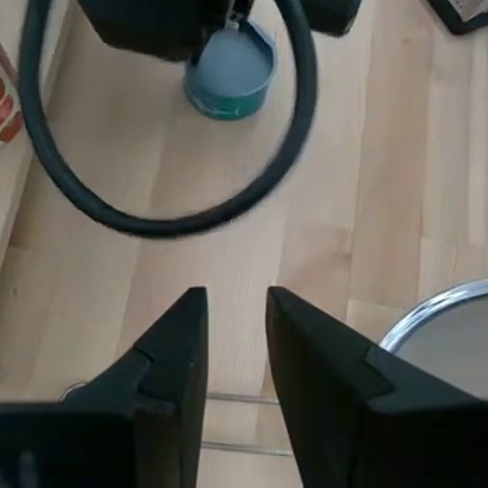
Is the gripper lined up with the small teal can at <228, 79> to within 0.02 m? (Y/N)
N
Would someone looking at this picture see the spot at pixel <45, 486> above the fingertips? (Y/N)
N
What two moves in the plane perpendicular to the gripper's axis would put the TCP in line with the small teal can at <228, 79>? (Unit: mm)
right 10 mm / up 49 mm
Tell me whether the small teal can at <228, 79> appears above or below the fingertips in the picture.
above
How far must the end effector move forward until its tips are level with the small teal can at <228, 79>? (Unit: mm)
about 220 mm
